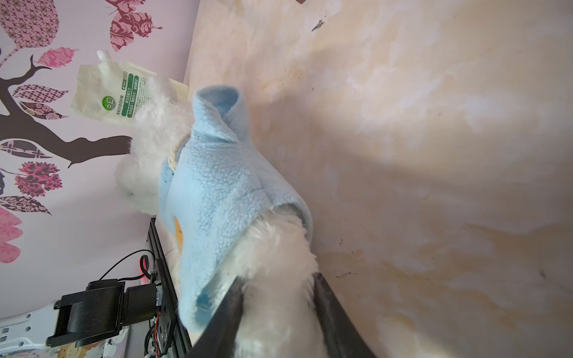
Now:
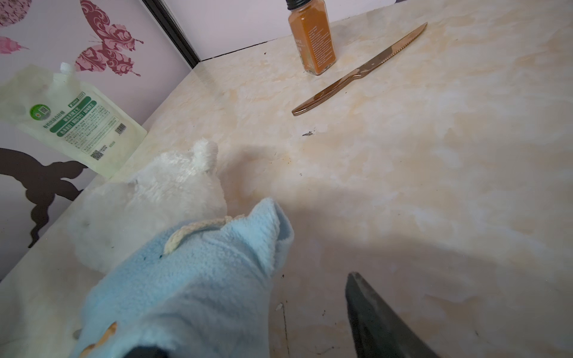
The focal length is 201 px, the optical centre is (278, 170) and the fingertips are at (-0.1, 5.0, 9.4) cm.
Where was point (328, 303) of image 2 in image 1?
[345, 233]
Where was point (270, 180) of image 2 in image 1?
[282, 106]
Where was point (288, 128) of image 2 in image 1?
[296, 26]
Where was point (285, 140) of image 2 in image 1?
[294, 46]
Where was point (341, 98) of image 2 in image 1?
out of view
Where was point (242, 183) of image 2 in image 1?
[261, 118]
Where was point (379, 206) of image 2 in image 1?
[410, 108]
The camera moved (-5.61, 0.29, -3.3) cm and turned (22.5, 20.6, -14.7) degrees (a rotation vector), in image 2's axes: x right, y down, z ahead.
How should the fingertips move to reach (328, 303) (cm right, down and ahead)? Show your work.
Match in image 1: (345, 233)
Lens distortion: small
With the camera's turn undone = (345, 233) rotated by (-22.5, -20.6, 14.7) degrees = (244, 342)
Parallax in x = 244 − 328 = -84 px
Pixels from centre = 244 − 278 = -34 px
Depth = (focal length × move right − pixels from centre × move ahead) ÷ parallax = (201 × (-5.61) − (-34) × (-3.3)) ÷ (-84) = (-1127.61 − 112.2) ÷ (-84) = -1239.81 ÷ (-84) = 14.8 cm
Right of the camera ≈ 3.7 cm
Down from the camera ≈ 9.2 cm
Offset = (right, down, depth) − fingertips = (3.7, 9.2, 14.8) − (-0.1, 5.0, 9.4) = (3.8, 4.2, 5.4) cm
Between the fingers? no
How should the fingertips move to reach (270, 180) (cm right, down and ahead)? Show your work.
Match in image 1: (282, 106)
Lens distortion: small
With the camera's turn undone = (282, 106) rotated by (-22.5, -20.6, 14.7) degrees = (215, 179)
Parallax in x = 215 − 270 = -55 px
Pixels from centre = 215 − 278 = -63 px
Depth = (focal length × move right − pixels from centre × move ahead) ÷ parallax = (201 × (-5.61) − (-63) × (-3.3)) ÷ (-55) = (-1127.61 − 207.9) ÷ (-55) = -1335.51 ÷ (-55) = 24.3 cm
Right of the camera = (x − centre x) × depth ÷ focal length = (270 − 278) × 24.3 ÷ 201 = -1.0 cm
Down from the camera = (y − centre y) × depth ÷ focal length = (180 − 170) × 24.3 ÷ 201 = 1.2 cm
Offset = (right, down, depth) − fingertips = (-1.0, 1.2, 24.3) − (-0.1, 5.0, 9.4) = (-0.9, -3.8, 14.9) cm
Between the fingers? no
